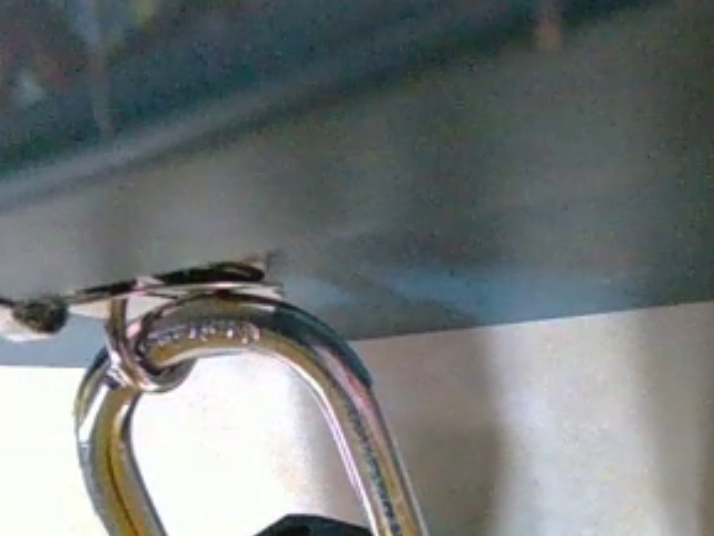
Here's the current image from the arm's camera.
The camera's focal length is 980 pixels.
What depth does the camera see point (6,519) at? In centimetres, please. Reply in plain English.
From the viewpoint of this photo, point (6,519) is 18.1 cm away.
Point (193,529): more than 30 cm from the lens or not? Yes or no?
No.
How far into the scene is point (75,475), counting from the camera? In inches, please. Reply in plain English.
Measured from the camera, point (75,475) is 6.6 in away.
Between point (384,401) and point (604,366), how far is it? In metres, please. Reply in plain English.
Taking depth into account, point (604,366) and point (384,401) are 0.032 m apart.
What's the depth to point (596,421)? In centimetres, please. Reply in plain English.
From where the picture was taken, point (596,421) is about 10.1 cm away.
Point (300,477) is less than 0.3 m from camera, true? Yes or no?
Yes.
